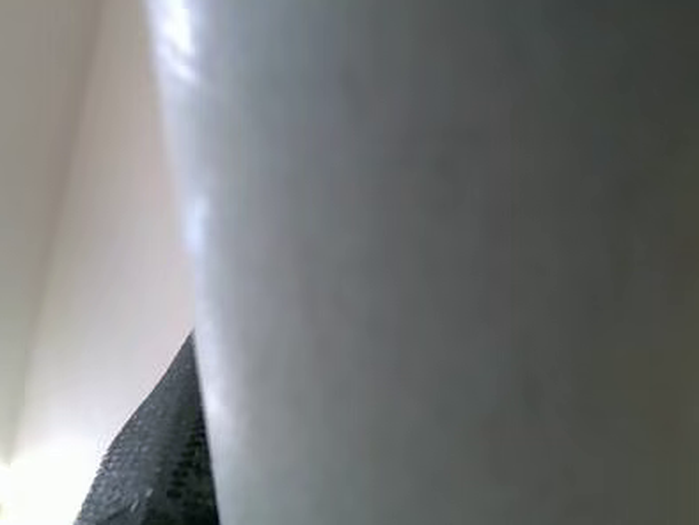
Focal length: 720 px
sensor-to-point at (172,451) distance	2.7 inches
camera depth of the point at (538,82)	1.8 inches
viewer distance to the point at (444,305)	2.0 inches
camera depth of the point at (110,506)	2.6 inches
